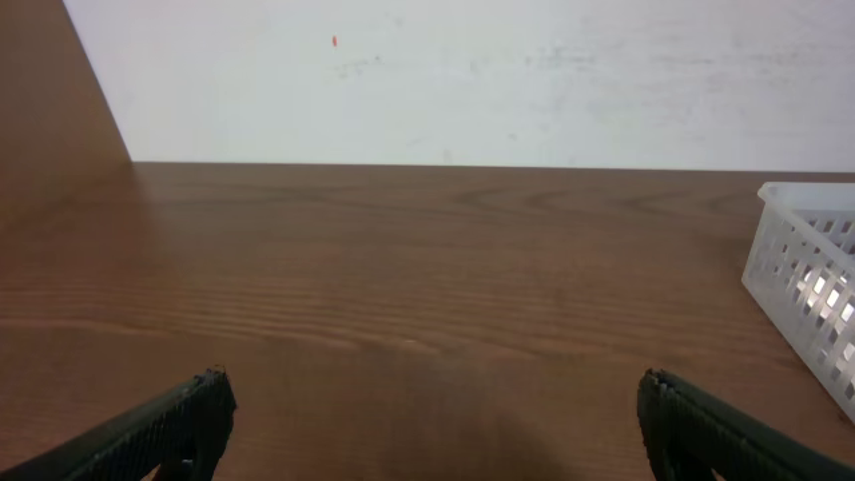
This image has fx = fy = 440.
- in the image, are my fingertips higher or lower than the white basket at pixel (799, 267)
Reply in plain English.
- The fingertips are lower in the image.
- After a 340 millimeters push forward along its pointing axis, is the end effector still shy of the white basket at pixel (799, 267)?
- no
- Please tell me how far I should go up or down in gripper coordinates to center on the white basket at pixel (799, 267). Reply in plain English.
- It's 75 millimeters down.
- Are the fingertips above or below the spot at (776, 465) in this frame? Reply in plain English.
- In the frame, the fingertips are above the spot at (776, 465).
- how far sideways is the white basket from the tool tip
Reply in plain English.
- Probably 256 millimeters to the right.
